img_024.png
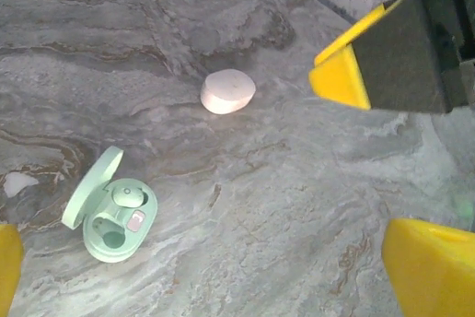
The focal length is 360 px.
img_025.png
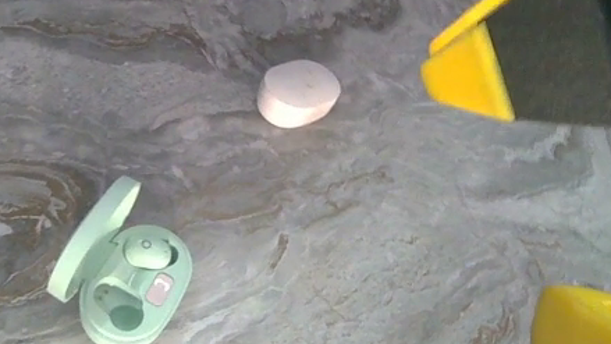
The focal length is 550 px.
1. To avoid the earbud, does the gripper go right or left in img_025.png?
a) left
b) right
b) right
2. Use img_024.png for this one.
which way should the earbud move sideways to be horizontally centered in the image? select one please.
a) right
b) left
a) right
